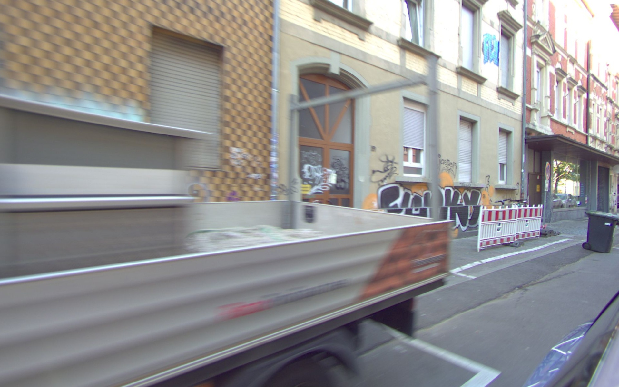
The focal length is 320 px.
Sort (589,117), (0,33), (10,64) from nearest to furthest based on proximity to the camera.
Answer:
(0,33) < (10,64) < (589,117)

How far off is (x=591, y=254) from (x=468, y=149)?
14.1 ft

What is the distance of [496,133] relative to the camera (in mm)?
11571

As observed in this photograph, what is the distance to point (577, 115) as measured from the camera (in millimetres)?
17840

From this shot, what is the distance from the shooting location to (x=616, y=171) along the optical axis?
23.1 metres

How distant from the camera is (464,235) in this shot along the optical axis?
9.92 meters

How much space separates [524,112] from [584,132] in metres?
9.15

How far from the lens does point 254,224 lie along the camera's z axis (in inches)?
146

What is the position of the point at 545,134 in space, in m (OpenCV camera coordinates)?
(9.44, -2.09, 12.62)

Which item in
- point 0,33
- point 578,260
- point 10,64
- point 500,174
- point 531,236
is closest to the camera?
point 0,33

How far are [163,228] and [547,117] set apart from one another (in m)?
17.6

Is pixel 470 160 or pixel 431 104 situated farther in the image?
pixel 470 160

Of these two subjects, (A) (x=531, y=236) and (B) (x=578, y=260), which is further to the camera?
(A) (x=531, y=236)

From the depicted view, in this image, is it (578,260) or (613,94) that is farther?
(613,94)

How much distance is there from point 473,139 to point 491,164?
124 centimetres

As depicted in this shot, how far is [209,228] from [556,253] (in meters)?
8.57

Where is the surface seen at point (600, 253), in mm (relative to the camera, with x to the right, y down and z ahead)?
(7715, 1599, 8354)

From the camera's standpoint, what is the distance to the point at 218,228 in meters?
3.43

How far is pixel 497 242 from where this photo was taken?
822 cm

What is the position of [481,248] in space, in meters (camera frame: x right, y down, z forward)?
(4.28, 1.37, 7.79)

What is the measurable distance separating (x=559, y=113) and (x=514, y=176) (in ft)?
23.3

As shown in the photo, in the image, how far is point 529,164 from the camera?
13437 mm

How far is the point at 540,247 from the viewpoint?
866cm
